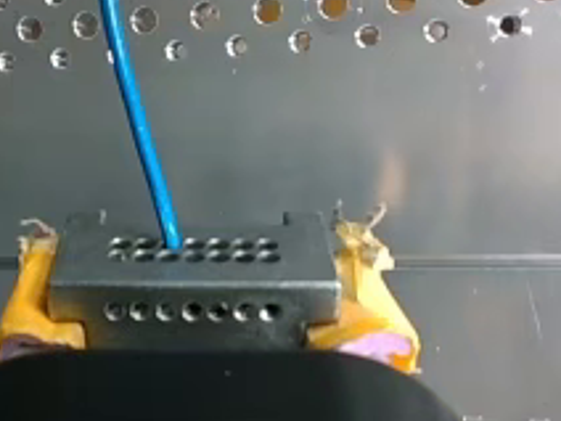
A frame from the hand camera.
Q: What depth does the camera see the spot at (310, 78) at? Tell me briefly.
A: From where the picture was taken, the spot at (310, 78) is about 25.1 centimetres away.
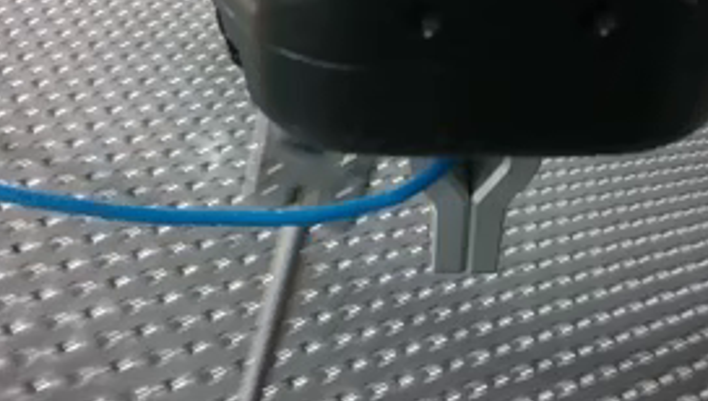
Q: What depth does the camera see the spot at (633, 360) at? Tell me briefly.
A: From where the picture was taken, the spot at (633, 360) is about 37.1 centimetres away.
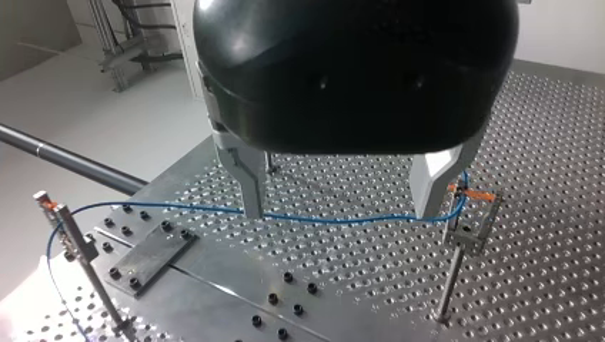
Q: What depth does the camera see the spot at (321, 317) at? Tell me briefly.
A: From where the picture was taken, the spot at (321, 317) is about 43.6 centimetres away.
